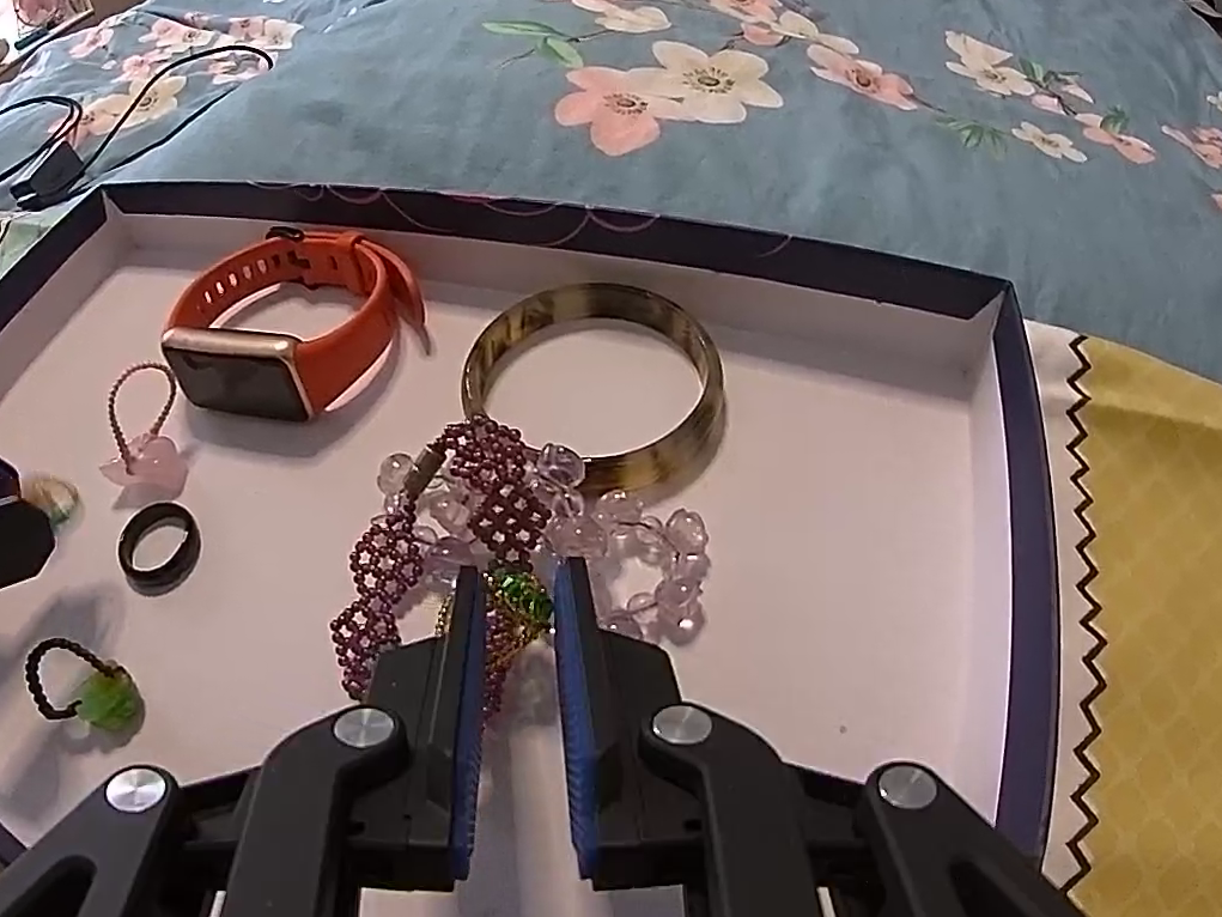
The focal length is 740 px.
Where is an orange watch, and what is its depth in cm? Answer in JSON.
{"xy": [226, 370], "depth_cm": 17.5}
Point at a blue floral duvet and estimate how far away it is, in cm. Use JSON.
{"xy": [785, 18], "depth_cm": 53.9}
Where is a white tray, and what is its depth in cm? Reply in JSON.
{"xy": [879, 596], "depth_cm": 13.4}
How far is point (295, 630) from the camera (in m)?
0.147
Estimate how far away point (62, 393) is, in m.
0.209
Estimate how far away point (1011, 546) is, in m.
0.118
